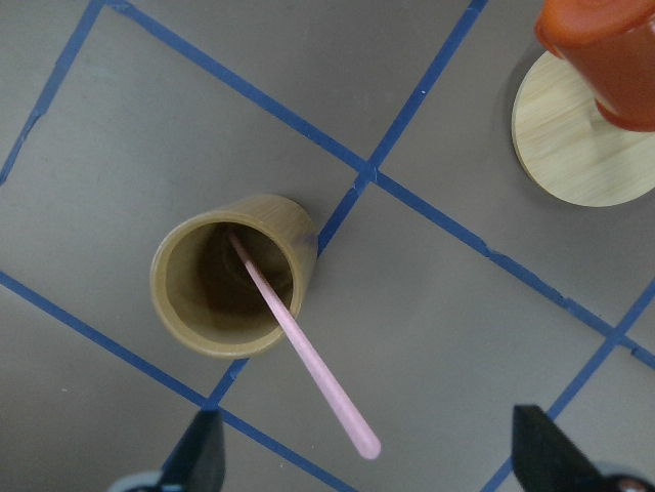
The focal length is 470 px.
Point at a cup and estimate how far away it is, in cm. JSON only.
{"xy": [208, 301], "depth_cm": 30.8}
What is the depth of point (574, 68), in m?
0.219
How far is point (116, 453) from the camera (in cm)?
41.6
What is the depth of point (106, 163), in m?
0.371
